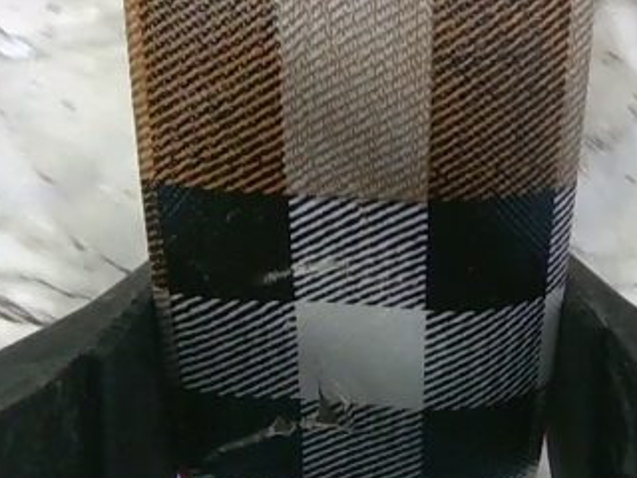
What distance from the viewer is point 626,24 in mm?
132

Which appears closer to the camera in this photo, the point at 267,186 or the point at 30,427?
the point at 30,427

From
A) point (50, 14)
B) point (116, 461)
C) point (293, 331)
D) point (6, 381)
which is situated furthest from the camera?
point (50, 14)

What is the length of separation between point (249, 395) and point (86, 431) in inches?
1.59

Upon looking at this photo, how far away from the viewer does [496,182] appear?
0.313ft

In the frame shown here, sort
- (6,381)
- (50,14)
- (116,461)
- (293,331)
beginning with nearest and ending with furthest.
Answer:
(116,461), (6,381), (293,331), (50,14)

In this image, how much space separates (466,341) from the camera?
103 millimetres

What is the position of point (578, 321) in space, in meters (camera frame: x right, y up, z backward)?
(0.036, -0.011, -0.106)

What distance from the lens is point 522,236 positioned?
3.92 inches

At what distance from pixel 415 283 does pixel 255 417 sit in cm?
2.9

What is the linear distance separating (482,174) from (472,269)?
0.013 meters

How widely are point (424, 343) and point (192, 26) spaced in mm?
50

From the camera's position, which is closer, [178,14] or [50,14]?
[178,14]

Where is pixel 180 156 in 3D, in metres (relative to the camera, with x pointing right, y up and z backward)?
(-0.017, 0.010, -0.098)

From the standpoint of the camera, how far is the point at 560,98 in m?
0.093

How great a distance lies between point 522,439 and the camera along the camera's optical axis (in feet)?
0.219

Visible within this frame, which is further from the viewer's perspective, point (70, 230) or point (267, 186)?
point (70, 230)

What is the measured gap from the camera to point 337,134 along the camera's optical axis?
0.094 meters

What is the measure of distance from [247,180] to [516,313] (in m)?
0.039

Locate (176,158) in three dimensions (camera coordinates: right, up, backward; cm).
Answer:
(-1.7, 1.0, -9.9)

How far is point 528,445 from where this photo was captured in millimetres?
64

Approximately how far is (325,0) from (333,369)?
4.8cm

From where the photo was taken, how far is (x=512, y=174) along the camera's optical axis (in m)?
0.095
